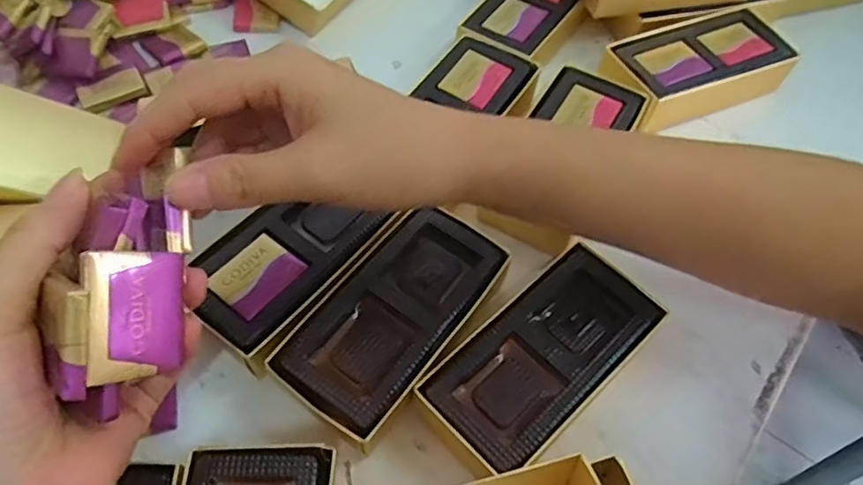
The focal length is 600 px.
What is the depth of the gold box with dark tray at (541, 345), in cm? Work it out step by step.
Opposite edges: (449, 446), (622, 273)
Actual span ≈ 11.5 cm
Span in the image = √((622 - 449)² + (446 - 273)²) = 245 px
Depth = focal length × actual span / span in the image = 600 × 11.5 / 245 = 28.2 cm
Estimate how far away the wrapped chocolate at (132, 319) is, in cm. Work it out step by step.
Opposite edges: (127, 251), (127, 381)
Actual span ≈ 4.1 cm
Span in the image = 381 - 251 = 130 px
Depth = focal length × actual span / span in the image = 600 × 4.1 / 130 = 18.9 cm
